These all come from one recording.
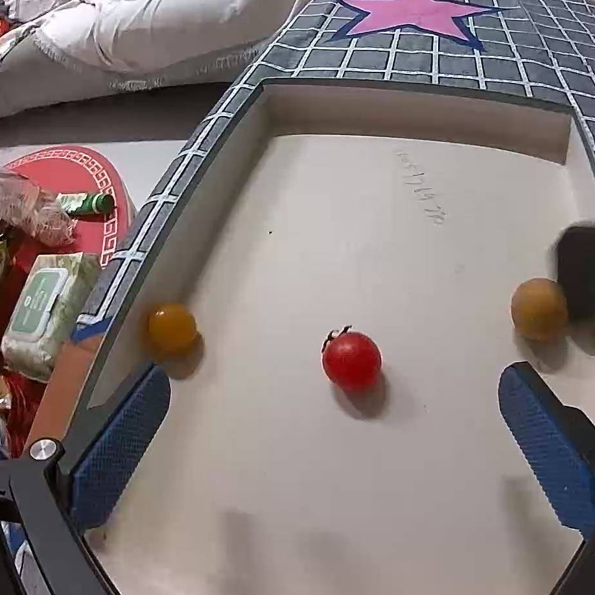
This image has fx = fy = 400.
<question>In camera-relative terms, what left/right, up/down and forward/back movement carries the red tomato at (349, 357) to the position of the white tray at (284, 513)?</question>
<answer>0.024 m left, 0.059 m down, 0.016 m back.</answer>
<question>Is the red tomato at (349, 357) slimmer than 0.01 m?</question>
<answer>No.</answer>
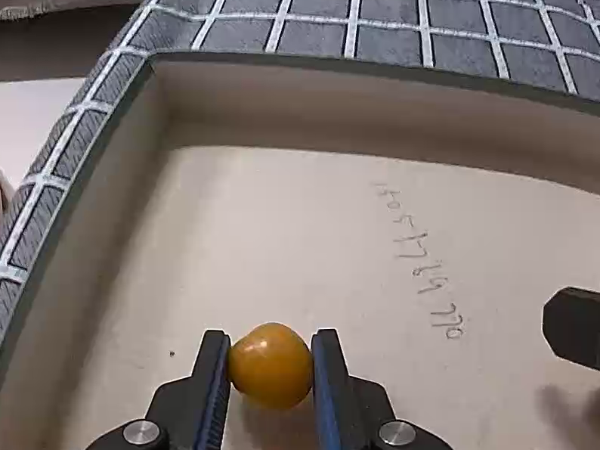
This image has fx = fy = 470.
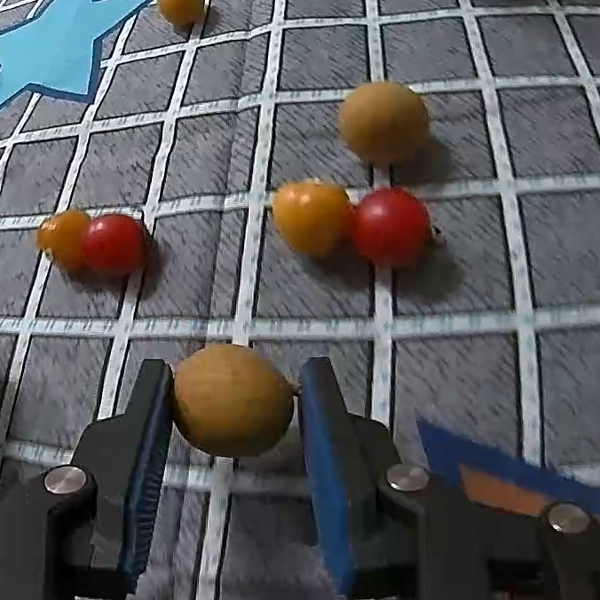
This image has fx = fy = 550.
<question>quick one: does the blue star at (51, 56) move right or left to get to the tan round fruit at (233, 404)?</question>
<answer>Right.</answer>
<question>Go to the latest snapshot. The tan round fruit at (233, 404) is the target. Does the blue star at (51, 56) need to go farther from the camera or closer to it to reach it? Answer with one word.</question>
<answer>Closer.</answer>
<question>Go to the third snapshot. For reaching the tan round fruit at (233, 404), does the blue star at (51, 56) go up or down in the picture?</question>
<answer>Down.</answer>
